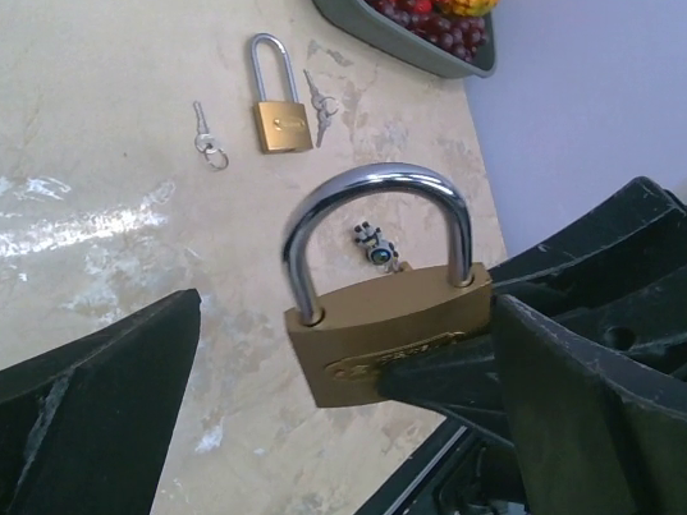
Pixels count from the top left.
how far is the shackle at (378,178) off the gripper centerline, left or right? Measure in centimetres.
Right: 1 centimetre.

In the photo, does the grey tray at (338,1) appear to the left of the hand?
Yes.

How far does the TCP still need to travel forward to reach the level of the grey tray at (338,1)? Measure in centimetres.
43 centimetres.

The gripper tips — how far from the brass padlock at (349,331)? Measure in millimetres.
12 millimetres.

